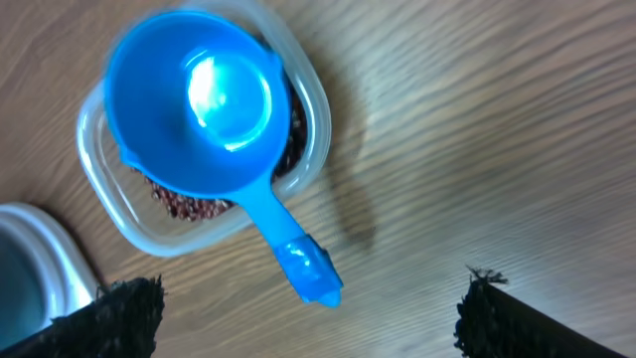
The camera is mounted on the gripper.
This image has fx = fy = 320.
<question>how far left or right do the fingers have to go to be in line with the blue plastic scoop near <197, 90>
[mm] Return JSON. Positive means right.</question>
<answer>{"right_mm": -63}</answer>
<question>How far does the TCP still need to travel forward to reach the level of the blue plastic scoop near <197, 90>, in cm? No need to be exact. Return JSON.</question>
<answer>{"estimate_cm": 10}</answer>
